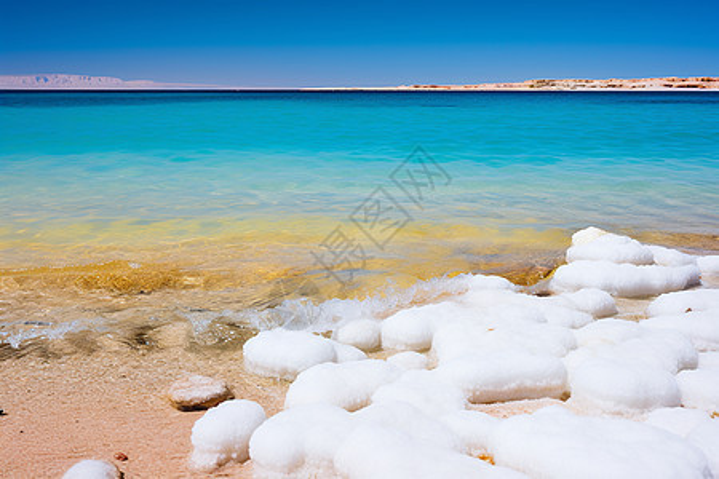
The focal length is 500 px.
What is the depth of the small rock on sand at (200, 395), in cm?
205.1
